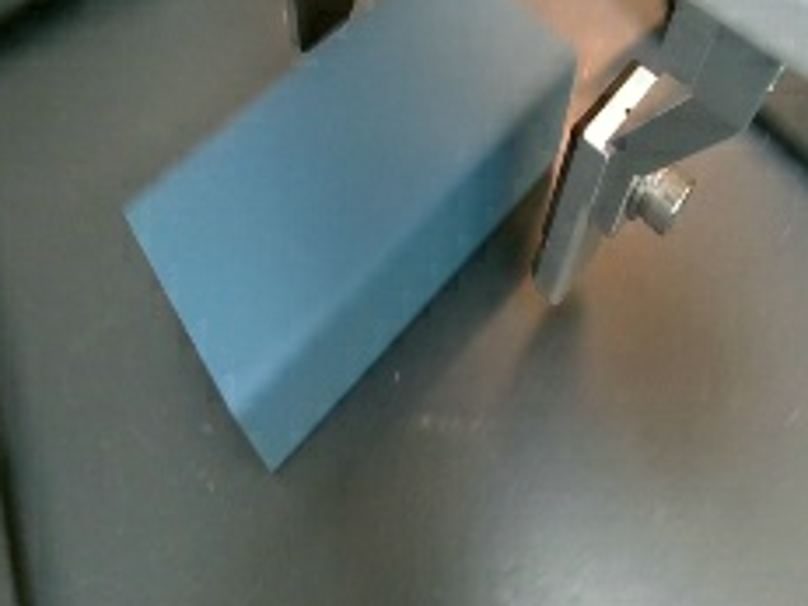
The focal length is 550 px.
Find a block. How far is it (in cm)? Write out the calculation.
Pixel: (292, 250)
Edges: (196, 343), (527, 11)
Apparent size = sqrt((527 - 196)**2 + (343 - 11)**2) = 469 px
Actual size ~ 9.9 cm
Depth = focal length * actual size / apparent size = 550 * 9.9 / 469 = 11.6 cm
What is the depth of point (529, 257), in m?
0.15
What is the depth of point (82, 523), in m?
0.12
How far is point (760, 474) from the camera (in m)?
0.12
